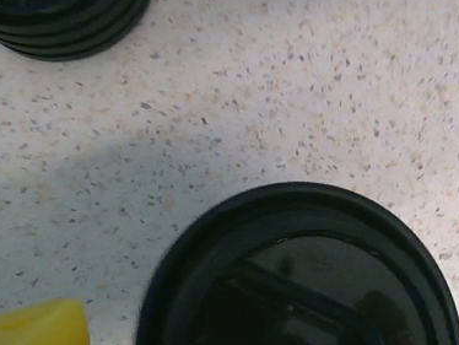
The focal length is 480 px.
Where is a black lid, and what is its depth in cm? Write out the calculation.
Pixel: (298, 319)
Endpoints: (141, 314), (455, 314)
Size in pixels = 455 - 141 = 314 px
Real size ≈ 8.2 cm
Distance = focal length · real size / size in pixels = 480 · 8.2 / 314 = 12.5 cm
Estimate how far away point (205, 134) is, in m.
0.23
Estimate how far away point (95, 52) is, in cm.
22.0
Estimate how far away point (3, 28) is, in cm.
18.5
